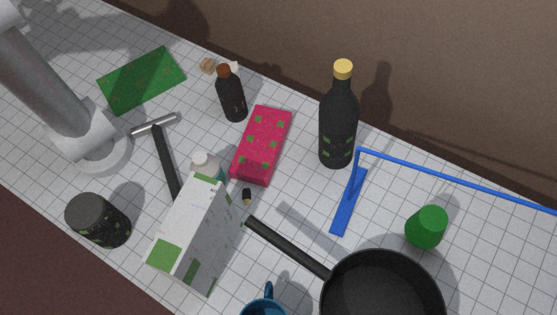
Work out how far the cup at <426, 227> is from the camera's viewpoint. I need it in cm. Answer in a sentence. From where the picture was taken, the cup at <426, 227> is about 69.9 centimeters away.
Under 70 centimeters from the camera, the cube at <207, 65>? no
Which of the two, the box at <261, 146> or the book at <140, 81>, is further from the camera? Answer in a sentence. In terms of distance to the camera, between the box at <261, 146> and the book at <140, 81> the larger belongs to the book.
